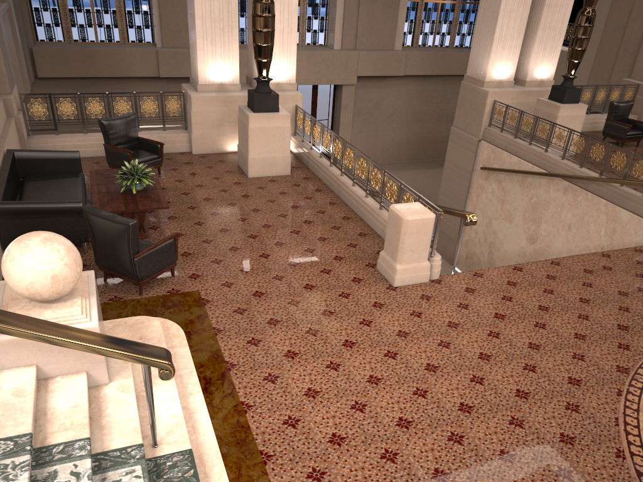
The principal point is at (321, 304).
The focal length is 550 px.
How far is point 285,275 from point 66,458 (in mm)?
3357

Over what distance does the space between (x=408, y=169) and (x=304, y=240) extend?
42.8ft

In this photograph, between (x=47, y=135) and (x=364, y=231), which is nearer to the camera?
(x=364, y=231)

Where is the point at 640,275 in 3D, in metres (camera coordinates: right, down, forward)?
(3.86, -0.35, 6.69)

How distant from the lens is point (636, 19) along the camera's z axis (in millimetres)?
13175

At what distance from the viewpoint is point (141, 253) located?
538 centimetres

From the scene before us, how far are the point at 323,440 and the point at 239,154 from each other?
622 cm

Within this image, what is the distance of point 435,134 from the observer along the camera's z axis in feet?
64.2

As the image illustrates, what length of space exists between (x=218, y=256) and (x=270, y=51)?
3.59m

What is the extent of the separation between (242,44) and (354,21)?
335cm

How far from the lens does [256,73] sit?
31.5 ft

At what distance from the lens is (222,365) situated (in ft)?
15.7

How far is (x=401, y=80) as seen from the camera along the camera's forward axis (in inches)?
712

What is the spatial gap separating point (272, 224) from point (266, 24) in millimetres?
2998

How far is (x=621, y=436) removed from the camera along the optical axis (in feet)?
14.2

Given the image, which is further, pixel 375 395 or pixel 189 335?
pixel 189 335

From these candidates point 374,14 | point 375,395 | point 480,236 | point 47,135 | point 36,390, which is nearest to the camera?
point 36,390

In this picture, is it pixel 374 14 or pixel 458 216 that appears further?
pixel 374 14

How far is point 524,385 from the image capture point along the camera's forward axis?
479cm

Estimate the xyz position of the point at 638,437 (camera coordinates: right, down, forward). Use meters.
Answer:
(2.49, 1.05, 4.34)

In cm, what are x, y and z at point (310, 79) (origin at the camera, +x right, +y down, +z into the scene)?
(-32, -664, 1631)

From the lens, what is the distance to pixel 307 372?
15.6 ft

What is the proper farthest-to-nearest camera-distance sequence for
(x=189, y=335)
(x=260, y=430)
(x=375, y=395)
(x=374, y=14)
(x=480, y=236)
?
(x=374, y=14) → (x=480, y=236) → (x=189, y=335) → (x=375, y=395) → (x=260, y=430)
